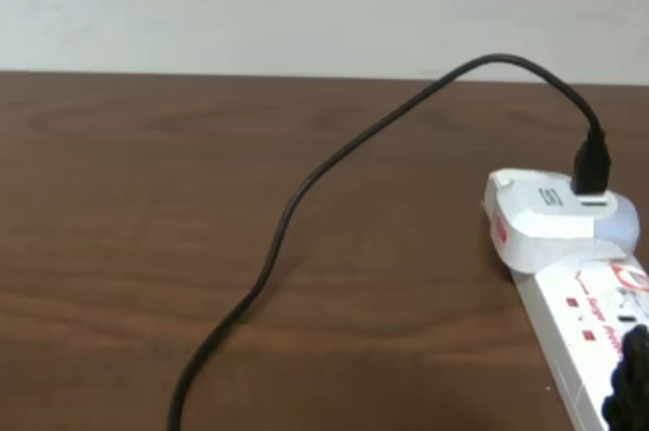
The gap between the jaw tips and the white adapter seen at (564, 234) is about 10.8 inches.
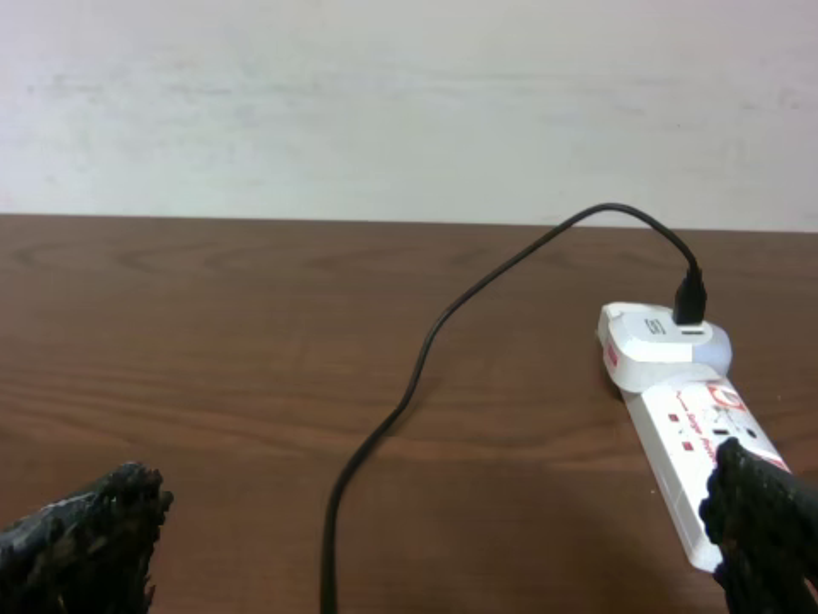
The gap between the jaw tips and the white adapter seen at (667, 359) is about 10.7 inches.
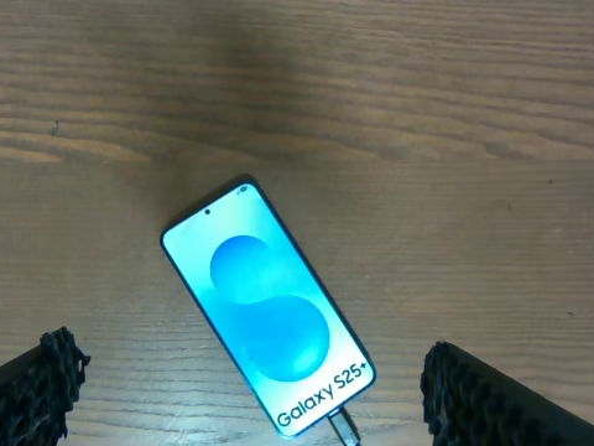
The gap between the jaw tips and the phone is about 6.6 inches.
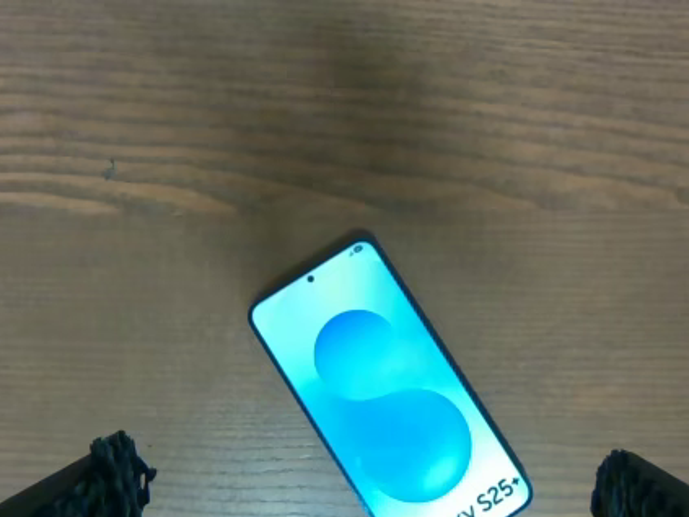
The gap between the jaw tips and the phone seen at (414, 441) is about 6.7 inches.
